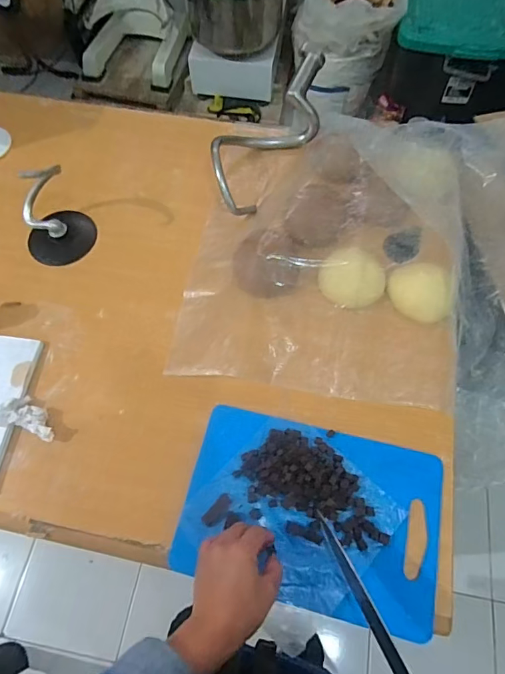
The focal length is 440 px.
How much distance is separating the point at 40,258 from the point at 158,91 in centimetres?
151.1

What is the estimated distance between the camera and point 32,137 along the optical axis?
2.686 ft

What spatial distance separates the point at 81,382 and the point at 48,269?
0.198m

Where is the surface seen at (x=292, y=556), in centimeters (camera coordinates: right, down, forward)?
(4.6, 25.2, 50.5)

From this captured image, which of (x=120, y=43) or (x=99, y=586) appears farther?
(x=120, y=43)

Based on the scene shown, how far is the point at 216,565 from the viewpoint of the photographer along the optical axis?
1.393 ft

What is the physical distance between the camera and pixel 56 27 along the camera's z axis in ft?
6.028

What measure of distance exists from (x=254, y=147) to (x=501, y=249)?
1.461ft

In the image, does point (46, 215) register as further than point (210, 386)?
Yes

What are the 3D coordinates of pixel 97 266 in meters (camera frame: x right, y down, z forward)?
(-0.243, -0.110, 0.689)

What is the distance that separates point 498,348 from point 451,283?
148mm

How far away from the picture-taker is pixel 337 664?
1.065 meters

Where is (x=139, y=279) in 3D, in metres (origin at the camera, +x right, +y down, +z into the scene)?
(-0.174, -0.089, 0.678)

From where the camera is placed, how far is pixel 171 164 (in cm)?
80.9

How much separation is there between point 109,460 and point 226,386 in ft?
0.584

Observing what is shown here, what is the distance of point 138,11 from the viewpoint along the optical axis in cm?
186.5

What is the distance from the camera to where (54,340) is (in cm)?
63.8

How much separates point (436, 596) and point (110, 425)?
1.445 ft

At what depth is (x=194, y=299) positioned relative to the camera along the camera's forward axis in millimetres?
647

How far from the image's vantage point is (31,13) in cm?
178.1

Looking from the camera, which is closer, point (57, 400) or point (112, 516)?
point (112, 516)

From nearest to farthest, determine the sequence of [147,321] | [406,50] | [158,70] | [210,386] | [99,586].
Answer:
[210,386], [147,321], [99,586], [406,50], [158,70]

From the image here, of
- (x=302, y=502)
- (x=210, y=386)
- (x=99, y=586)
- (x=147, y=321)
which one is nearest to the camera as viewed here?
(x=302, y=502)
